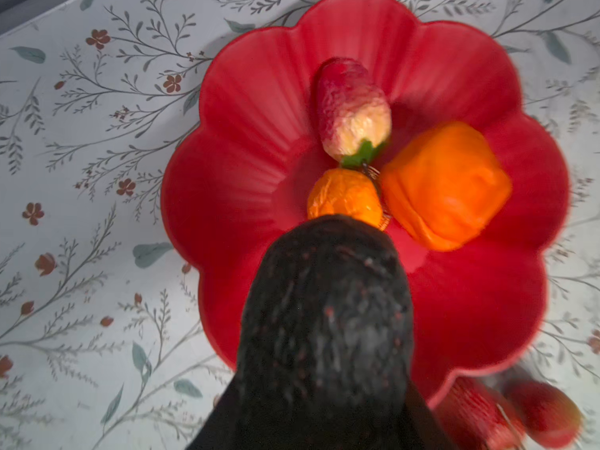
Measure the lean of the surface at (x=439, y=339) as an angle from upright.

Roughly 36°.

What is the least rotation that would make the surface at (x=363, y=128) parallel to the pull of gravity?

Roughly 62°.

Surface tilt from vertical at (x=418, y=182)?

Roughly 53°.

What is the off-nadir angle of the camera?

Roughly 5°.

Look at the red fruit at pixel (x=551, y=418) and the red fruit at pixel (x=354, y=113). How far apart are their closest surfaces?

Roughly 0.180 m.

